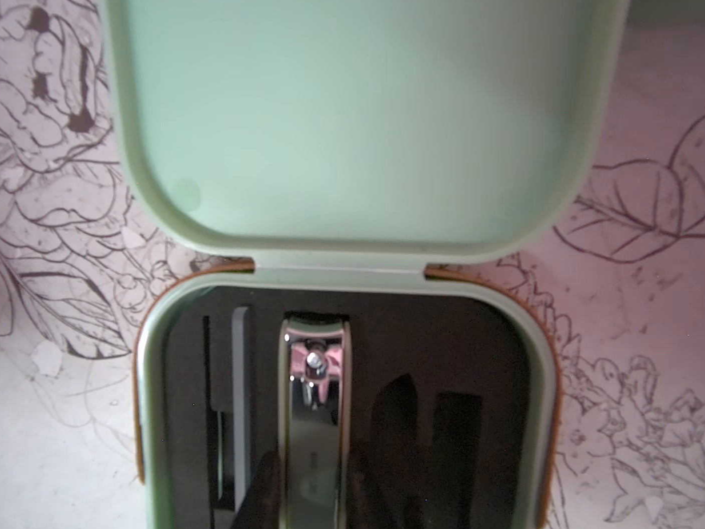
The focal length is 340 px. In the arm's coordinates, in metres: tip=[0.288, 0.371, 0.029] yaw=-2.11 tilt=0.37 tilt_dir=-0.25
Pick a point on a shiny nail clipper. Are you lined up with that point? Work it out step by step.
Shiny nail clipper: pixel (313, 429)
Going straight down, the gripper lands at: (315, 472)
Gap right in the picture: about 0.000 m
Gap up in the picture: about 0.013 m
Picture right, in the arm's axes = (cos(yaw), sin(yaw)) = (cos(-2.11), sin(-2.11)) = (-0.513, -0.858)
Picture up, in the arm's axes = (-sin(yaw), cos(yaw)) = (0.858, -0.513)
Move = gap right * picture right + gap up * picture up = 0.000 * (-0.513, -0.858) + 0.013 * (0.858, -0.513) = (0.011, -0.007) m
Goal = tip + move = (0.288, 0.371) + (0.011, -0.007) = (0.299, 0.364) m
Length of the move = sqrt(0.011^2 + (-0.007)^2) = 0.013 m
Lined up (within 0.02 m)? 0.013 < 0.02, so yes
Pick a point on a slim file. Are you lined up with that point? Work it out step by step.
Slim file: pixel (240, 402)
Going straight down, the gripper lands at: (315, 472)
Gap right in the picture: about -0.021 m
Gap up in the picture: about 0.018 m
Picture right, in the arm's axes = (cos(yaw), sin(yaw)) = (cos(-2.11), sin(-2.11)) = (-0.513, -0.858)
Picture up, in the arm's axes = (-sin(yaw), cos(yaw)) = (0.858, -0.513)
Move = gap right * picture right + gap up * picture up = -0.021 * (-0.513, -0.858) + 0.018 * (0.858, -0.513) = (0.026, 0.009) m
Goal = tip + move = (0.288, 0.371) + (0.026, 0.009) = (0.314, 0.380) m
Length of the move = sqrt(0.026^2 + 0.009^2) = 0.028 m
Lined up (within 0.02 m)? 0.028 >= 0.02, so no
